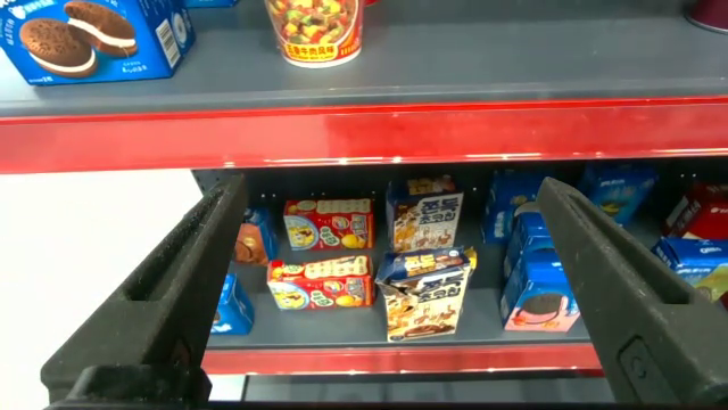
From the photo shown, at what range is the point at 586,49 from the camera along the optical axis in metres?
0.30

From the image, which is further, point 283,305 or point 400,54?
point 283,305

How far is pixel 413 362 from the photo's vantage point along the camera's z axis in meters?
0.55

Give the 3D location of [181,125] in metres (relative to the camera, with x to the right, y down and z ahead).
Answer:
(-0.129, -0.060, 0.260)

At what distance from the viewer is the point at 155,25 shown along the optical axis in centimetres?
26.3

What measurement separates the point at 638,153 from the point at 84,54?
40.0 cm

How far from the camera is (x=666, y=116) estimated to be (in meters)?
0.25

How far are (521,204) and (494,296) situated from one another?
0.15 meters

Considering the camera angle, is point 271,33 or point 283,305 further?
point 283,305

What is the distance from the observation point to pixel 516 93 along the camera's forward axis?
250 millimetres

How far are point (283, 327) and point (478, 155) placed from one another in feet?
1.40

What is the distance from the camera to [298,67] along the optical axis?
0.29 meters

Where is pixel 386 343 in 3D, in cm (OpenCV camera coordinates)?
(3.3, 19.4, 54.2)

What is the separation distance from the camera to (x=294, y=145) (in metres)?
0.27

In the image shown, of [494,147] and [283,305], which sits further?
[283,305]

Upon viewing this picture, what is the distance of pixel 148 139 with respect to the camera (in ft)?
0.87

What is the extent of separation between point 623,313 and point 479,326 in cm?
49.5

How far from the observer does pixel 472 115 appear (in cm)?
25.0

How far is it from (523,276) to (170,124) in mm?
425

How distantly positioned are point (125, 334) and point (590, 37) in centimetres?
38.1

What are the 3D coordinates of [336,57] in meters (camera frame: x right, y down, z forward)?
(-0.021, -0.118, 0.286)
